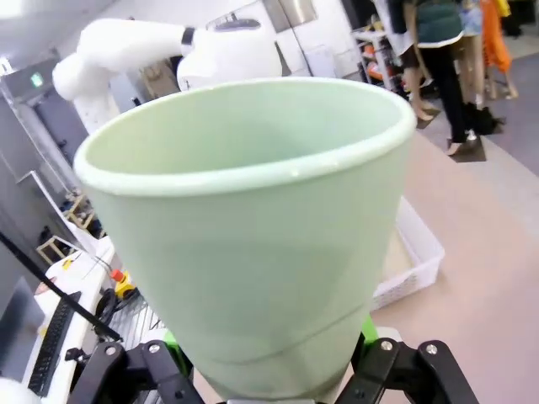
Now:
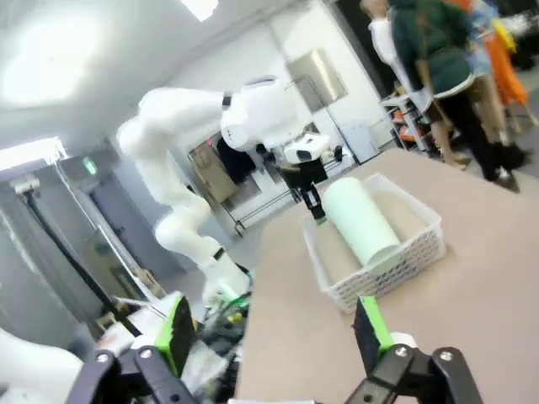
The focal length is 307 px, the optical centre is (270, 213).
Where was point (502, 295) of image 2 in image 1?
[490, 352]
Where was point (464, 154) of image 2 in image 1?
[433, 104]
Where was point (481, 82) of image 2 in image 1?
[469, 41]
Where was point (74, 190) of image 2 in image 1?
[17, 106]
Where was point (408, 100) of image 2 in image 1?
[384, 38]
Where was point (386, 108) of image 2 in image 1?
[357, 40]
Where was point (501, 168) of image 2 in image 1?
[471, 131]
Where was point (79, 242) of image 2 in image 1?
[21, 163]
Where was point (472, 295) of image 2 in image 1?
[459, 343]
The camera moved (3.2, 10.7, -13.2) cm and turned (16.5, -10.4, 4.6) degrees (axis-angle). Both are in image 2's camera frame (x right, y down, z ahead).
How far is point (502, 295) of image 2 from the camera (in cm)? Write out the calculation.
Match in image 1: (490, 352)
Lens distortion: too large to triangulate
Estimated depth ≈ 29.7 cm
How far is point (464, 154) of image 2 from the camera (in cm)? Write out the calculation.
Match in image 1: (433, 104)
Lens distortion: too large to triangulate
Estimated depth ≈ 240.9 cm
